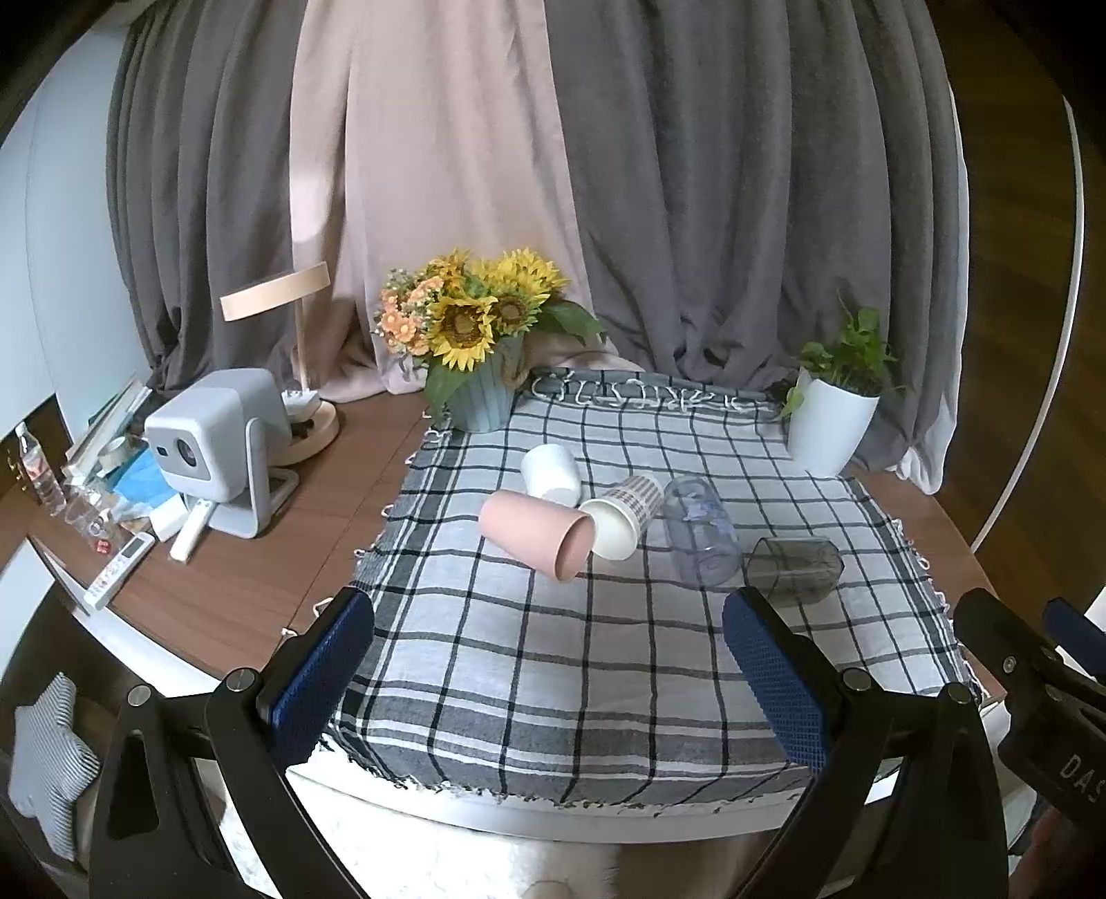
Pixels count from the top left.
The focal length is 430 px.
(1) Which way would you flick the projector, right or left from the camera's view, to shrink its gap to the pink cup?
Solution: Right.
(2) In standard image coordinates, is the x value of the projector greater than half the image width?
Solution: No.
